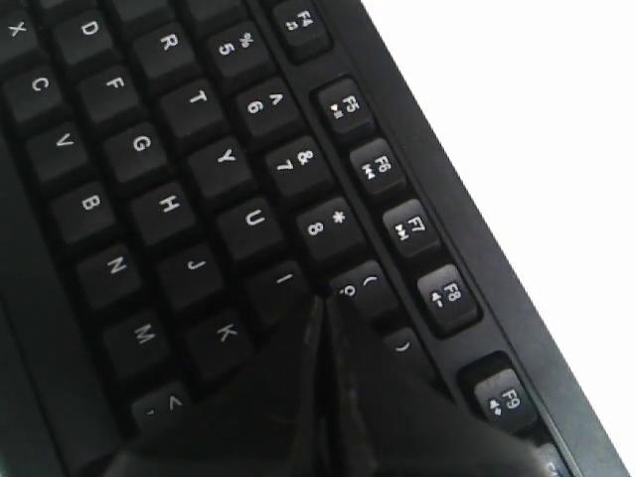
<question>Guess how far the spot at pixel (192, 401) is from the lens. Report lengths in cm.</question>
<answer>12</answer>
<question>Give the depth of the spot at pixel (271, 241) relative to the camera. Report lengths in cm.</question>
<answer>13</answer>
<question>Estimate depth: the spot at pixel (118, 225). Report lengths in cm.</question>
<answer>13</answer>
